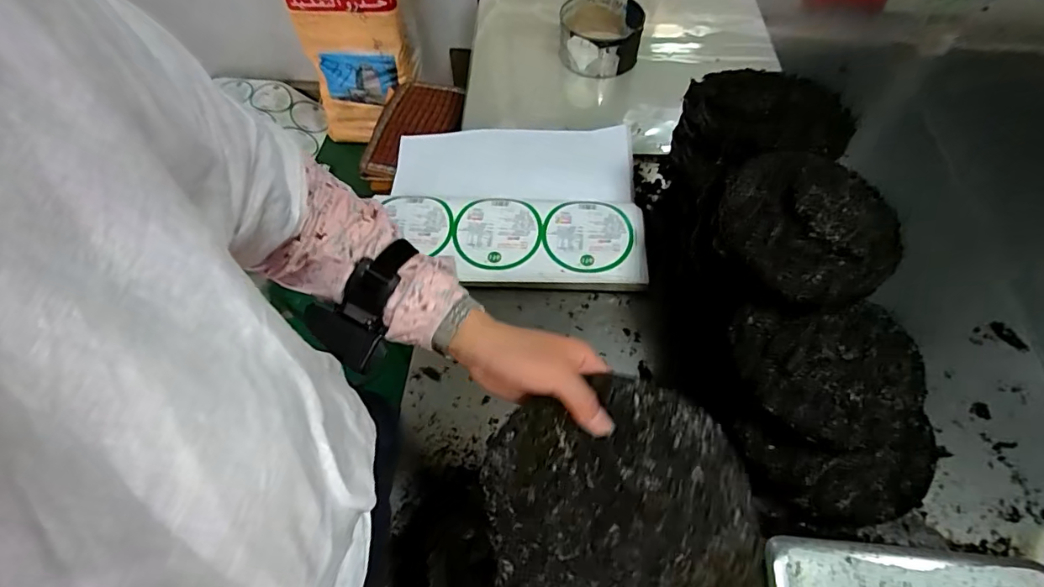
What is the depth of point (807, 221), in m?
0.577
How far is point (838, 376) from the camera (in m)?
0.555
